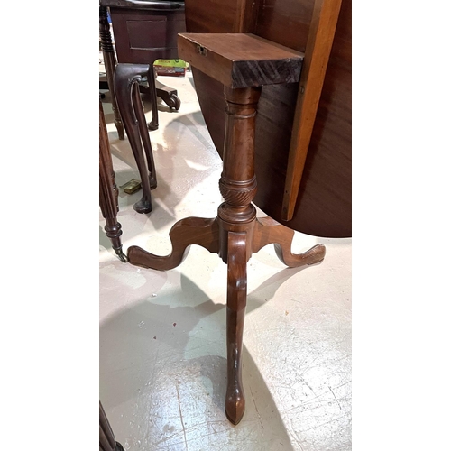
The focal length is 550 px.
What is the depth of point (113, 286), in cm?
188.4
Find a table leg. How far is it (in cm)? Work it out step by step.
Pixel: (109, 65)
Edge pixels: (101, 6), (120, 139)
Size in the image = sqrt((120 - 101)^2 + (139 - 6)^2) = 134 px
Real size: about 54.4 cm
Depth = focal length * real size / size in the image = 550 * 54.4 / 134 = 223.3 cm
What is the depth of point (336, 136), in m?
1.27
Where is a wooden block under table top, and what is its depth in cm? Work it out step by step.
Pixel: (240, 59)
Edge pixels: (179, 48), (300, 69)
Size in the image = sqrt((300 - 179)^2 + (69 - 48)^2) = 123 px
Real size: about 26.8 cm
Depth = focal length * real size / size in the image = 550 * 26.8 / 123 = 119.8 cm
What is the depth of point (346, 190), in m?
1.31
